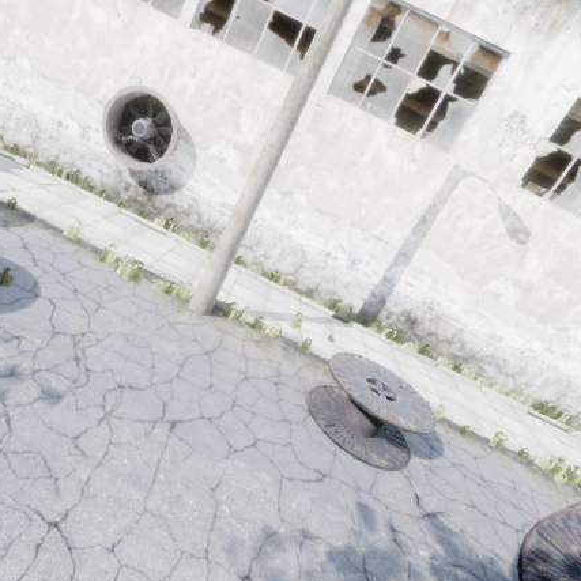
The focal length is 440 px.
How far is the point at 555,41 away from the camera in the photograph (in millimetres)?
11600

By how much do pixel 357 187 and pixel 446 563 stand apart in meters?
9.34

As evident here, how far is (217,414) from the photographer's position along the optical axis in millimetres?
6539

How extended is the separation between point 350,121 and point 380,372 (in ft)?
23.3

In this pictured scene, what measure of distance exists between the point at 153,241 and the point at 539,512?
34.5 feet

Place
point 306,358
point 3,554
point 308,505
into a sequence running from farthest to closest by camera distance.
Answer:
point 306,358 > point 308,505 > point 3,554

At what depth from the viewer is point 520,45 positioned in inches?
458

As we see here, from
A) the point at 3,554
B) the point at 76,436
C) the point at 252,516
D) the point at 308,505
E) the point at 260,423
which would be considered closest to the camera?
the point at 3,554

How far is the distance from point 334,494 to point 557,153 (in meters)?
30.0

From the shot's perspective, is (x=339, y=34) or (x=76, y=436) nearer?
(x=76, y=436)

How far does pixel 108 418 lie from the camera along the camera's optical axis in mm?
5344

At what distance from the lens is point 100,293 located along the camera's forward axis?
793 centimetres

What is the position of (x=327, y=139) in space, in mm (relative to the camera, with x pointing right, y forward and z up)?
(944, 12391, 4198)

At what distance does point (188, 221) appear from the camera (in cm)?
1320

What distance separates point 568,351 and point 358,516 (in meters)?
10.8

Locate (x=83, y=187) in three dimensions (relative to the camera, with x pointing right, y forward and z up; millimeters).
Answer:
(-6382, 12691, 3176)

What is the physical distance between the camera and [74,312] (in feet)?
22.9

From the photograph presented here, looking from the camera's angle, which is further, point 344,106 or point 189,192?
point 189,192

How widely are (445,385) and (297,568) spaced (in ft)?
29.0

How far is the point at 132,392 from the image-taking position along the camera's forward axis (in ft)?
19.7

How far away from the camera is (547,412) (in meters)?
14.2

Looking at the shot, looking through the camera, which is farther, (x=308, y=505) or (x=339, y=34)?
(x=339, y=34)

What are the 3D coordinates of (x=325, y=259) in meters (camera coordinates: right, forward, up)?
(0.99, 13.45, 0.94)
